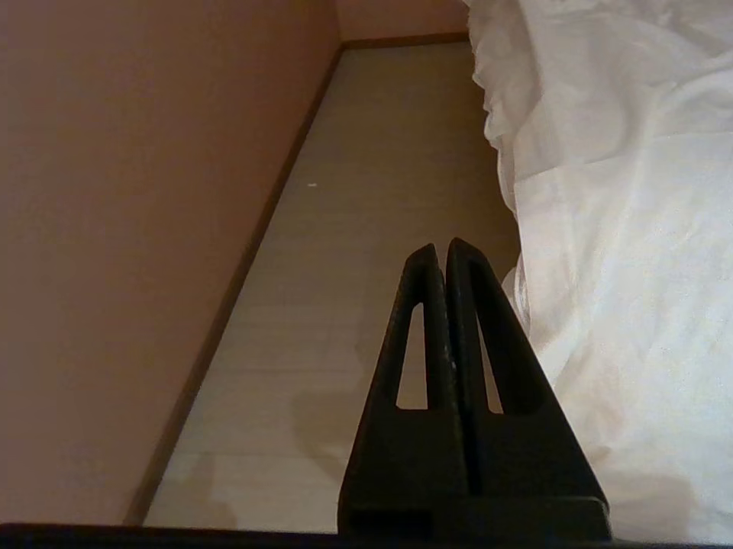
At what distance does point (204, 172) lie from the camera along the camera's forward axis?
3.631ft

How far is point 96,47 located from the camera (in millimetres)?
800

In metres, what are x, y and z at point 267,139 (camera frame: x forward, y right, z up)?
(1.441, -0.279, 0.385)

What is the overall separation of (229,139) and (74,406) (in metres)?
0.704

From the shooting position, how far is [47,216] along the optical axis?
0.706 metres

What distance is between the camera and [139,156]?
2.945ft

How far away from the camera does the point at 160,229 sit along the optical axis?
0.953 metres

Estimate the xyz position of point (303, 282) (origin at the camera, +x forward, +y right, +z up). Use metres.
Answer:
(1.236, -0.153, -0.021)

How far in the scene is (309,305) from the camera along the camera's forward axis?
118.3 cm

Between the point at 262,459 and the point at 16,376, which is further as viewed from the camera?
the point at 262,459

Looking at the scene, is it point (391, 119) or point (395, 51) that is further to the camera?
point (395, 51)

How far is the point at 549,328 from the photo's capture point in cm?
44.6

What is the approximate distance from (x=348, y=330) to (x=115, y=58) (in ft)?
2.171

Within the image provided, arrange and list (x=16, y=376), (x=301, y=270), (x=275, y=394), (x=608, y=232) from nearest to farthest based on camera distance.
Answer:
(x=608, y=232)
(x=16, y=376)
(x=275, y=394)
(x=301, y=270)

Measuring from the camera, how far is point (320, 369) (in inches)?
41.20

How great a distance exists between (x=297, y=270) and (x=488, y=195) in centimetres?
56.1

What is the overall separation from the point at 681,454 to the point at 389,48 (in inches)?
82.93
